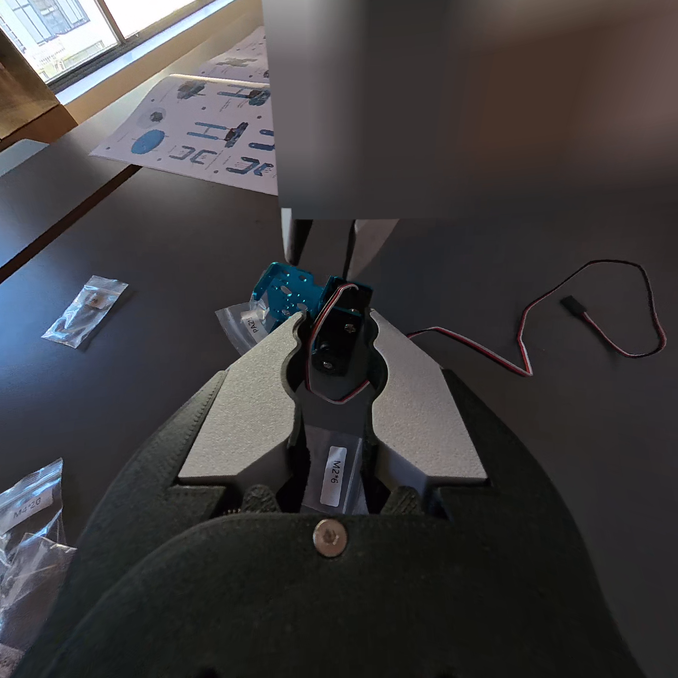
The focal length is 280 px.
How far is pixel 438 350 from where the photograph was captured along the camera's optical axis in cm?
19.0

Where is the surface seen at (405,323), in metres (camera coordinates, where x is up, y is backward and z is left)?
(0.011, -0.201, -0.047)

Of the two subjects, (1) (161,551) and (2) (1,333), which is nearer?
(1) (161,551)

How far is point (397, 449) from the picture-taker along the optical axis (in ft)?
0.23

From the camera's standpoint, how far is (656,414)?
159mm

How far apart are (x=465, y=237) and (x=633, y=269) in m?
0.12

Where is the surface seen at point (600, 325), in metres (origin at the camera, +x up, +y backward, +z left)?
(0.009, -0.187, -0.172)

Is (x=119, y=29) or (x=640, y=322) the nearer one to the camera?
(x=640, y=322)

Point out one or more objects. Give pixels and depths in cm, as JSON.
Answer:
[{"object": "blue bracket", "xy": [299, 292], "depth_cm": 16.7}, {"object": "printed parts sheet", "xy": [191, 139], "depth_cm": 34.6}]

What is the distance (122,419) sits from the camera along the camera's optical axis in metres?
0.19

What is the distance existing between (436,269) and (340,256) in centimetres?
7.9

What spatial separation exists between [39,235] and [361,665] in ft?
1.39

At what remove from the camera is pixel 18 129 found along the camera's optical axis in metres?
1.86

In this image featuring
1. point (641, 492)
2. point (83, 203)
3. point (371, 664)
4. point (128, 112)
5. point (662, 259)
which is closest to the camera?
point (371, 664)

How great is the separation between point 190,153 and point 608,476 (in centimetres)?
46.6

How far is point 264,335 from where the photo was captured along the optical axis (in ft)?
0.65

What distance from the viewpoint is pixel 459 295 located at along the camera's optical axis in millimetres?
209

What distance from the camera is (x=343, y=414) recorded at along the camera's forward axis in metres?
0.17
